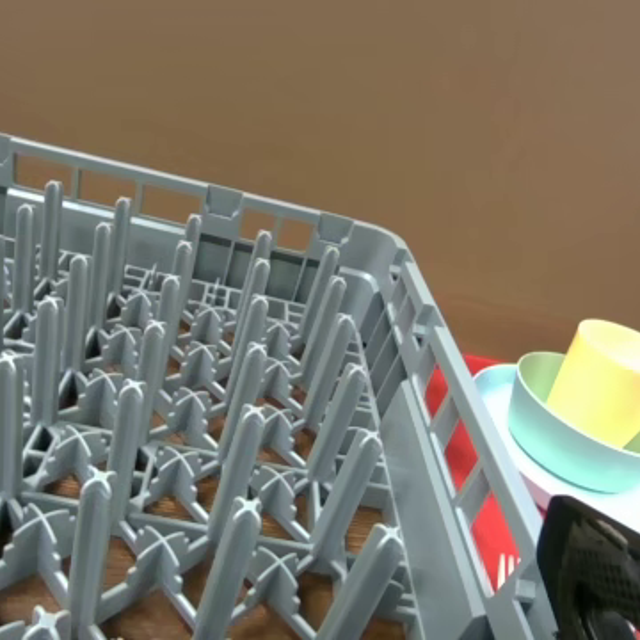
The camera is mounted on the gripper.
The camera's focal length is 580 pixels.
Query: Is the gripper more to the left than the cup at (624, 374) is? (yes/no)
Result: Yes.
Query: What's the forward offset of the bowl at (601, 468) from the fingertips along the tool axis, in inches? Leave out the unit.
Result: 8.9
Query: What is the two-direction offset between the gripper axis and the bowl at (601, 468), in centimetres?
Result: right by 22.2; down by 18.1
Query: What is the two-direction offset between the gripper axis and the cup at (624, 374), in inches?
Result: right by 9.4; down by 5.0
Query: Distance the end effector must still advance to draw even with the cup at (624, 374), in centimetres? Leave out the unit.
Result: 25.5
